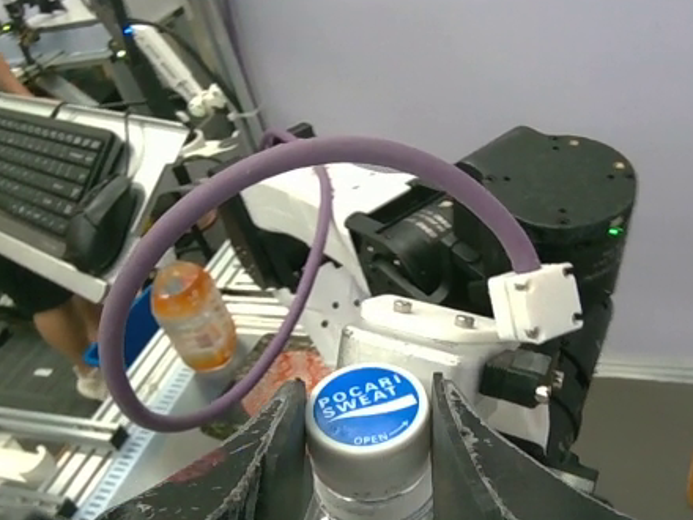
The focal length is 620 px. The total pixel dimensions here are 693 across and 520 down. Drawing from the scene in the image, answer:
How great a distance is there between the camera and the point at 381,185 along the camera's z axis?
0.377 m

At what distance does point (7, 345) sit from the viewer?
2560 millimetres

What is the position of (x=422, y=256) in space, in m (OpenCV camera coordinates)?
(0.038, -0.002, 0.303)

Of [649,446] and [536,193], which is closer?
[536,193]

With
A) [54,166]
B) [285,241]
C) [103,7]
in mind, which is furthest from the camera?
[54,166]

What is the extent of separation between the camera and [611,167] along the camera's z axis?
0.224 m

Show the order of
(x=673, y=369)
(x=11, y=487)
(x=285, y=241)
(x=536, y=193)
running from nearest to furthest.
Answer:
(x=536, y=193) < (x=285, y=241) < (x=673, y=369) < (x=11, y=487)

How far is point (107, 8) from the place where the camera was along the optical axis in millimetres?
592

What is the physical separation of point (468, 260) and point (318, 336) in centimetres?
29.8

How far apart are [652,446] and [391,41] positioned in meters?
0.538

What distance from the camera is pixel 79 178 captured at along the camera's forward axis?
2.225 ft

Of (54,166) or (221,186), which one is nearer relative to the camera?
(221,186)

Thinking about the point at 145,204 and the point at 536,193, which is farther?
the point at 145,204

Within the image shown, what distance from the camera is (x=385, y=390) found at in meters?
0.131

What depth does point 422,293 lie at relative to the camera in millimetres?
293

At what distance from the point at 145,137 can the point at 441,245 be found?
460mm

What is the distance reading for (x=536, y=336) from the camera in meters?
0.158

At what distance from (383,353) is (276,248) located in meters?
0.366

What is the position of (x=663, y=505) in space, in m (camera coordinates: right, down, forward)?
(0.335, 0.258, 0.609)

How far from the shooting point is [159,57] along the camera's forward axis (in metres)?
1.336

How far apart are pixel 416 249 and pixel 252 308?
30.75 inches

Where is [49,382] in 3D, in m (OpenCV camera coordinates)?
(-1.087, 0.451, 2.298)

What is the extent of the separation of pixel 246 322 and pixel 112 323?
33.79 inches
